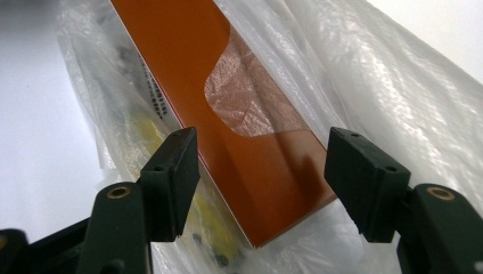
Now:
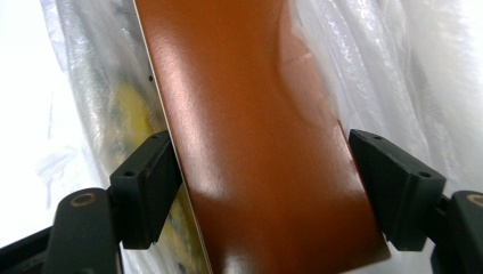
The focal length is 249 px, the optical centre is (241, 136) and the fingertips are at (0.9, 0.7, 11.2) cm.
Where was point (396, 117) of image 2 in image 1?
[329, 122]
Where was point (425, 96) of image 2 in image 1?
[347, 111]
